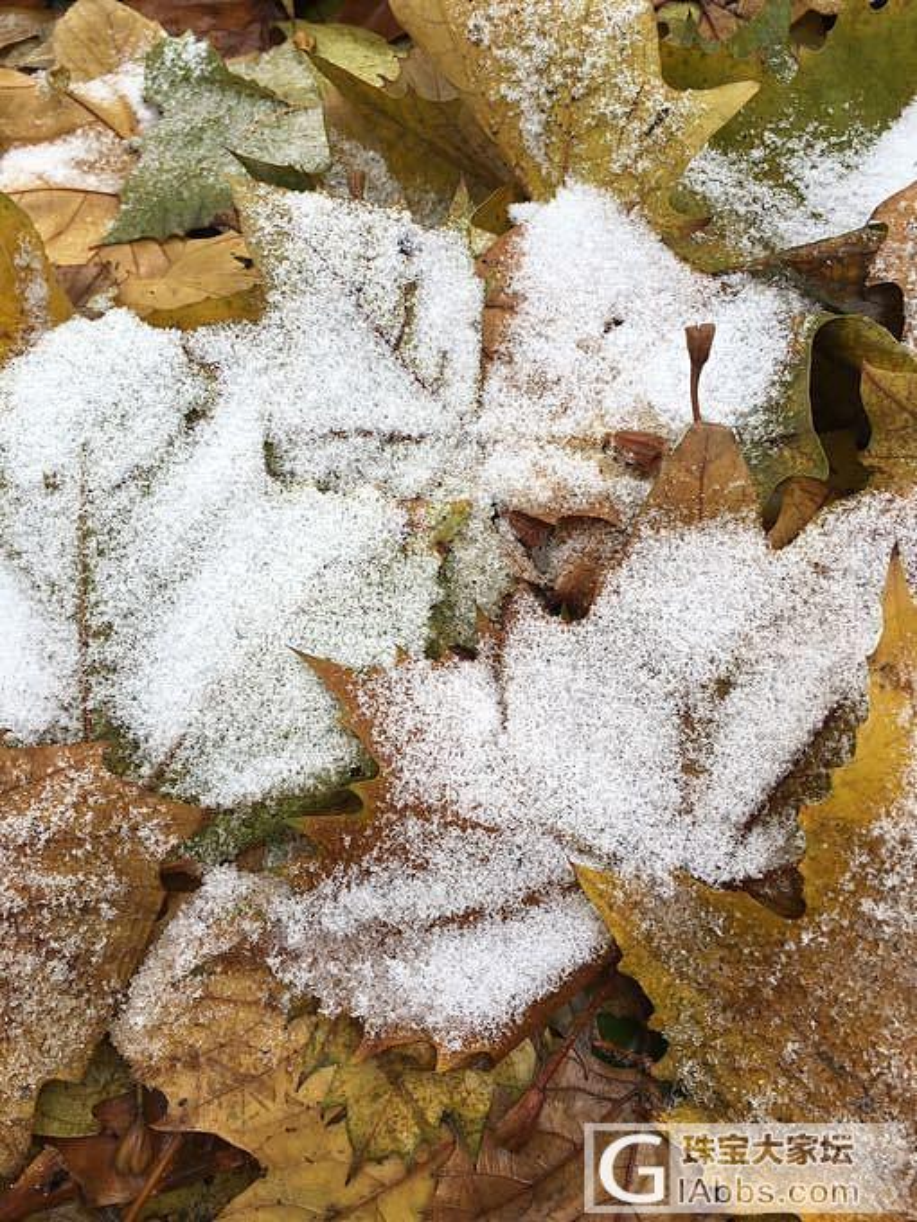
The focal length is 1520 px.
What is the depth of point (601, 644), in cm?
31.1
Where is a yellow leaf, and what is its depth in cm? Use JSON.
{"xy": [195, 281], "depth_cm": 36.3}
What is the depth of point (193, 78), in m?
0.39
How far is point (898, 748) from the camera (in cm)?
28.3
